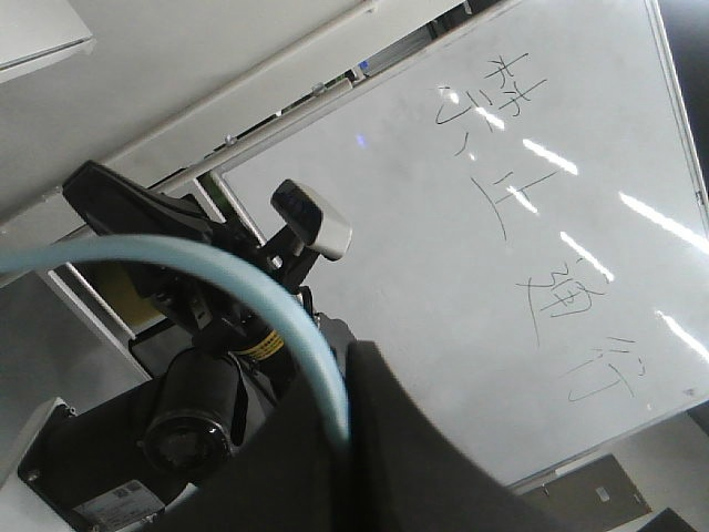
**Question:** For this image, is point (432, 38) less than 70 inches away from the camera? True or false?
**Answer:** True.

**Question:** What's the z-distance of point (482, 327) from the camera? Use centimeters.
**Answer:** 123.4 centimeters.

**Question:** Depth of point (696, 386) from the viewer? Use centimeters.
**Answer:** 136.8 centimeters.

